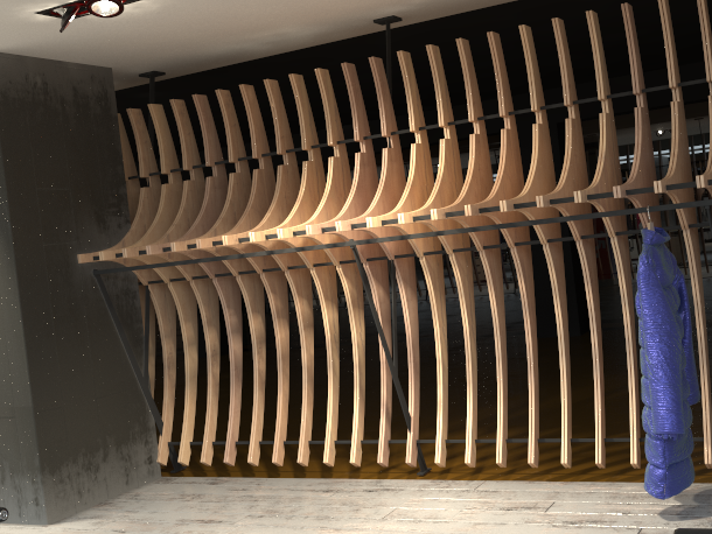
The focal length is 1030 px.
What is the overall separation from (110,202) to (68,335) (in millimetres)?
978

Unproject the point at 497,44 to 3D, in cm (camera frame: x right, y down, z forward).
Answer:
(79, -125, 589)

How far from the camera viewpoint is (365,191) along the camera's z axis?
6307 mm

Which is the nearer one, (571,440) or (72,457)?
(571,440)

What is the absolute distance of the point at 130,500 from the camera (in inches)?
249

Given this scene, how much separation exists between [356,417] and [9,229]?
2355 millimetres

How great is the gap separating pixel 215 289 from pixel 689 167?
314 cm

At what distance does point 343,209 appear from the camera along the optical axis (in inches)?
238

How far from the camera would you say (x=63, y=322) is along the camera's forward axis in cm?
620

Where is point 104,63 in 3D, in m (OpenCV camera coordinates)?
(-1.64, -1.33, 6.66)

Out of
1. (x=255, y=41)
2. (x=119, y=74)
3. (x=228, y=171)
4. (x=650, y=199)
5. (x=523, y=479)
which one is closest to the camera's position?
(x=650, y=199)

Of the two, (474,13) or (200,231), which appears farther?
(474,13)

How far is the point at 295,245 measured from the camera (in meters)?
6.22

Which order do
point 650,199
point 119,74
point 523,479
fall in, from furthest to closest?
point 119,74, point 523,479, point 650,199

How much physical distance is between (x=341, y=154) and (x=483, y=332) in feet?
23.6

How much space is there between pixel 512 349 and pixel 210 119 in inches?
236

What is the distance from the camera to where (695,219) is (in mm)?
5641

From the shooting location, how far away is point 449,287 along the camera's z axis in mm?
13428

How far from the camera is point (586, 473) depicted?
5907 mm

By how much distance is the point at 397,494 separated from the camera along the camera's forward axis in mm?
5811

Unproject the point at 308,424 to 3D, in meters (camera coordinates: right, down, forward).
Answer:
(-0.30, 1.00, 6.53)

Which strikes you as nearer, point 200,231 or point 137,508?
point 137,508

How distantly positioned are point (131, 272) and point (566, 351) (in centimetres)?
287
